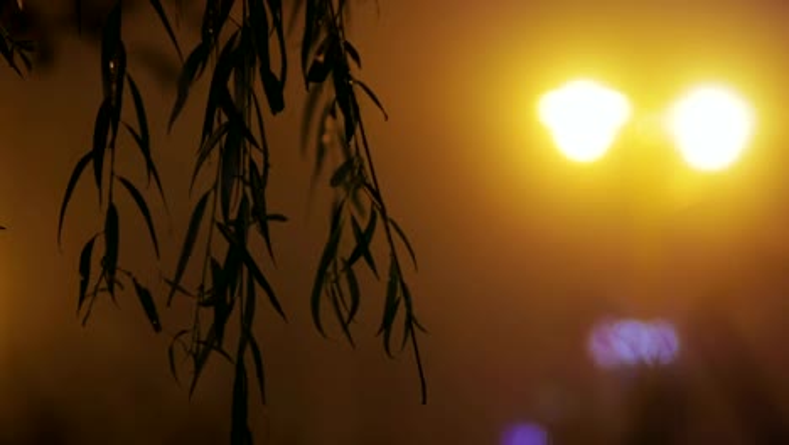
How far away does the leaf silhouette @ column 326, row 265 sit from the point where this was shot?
about 36.8 in

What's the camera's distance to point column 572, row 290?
about 46.3 in

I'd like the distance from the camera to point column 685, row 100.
about 45.9 in

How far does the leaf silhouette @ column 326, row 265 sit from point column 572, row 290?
about 12.7 in

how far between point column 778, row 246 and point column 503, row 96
about 11.3 in

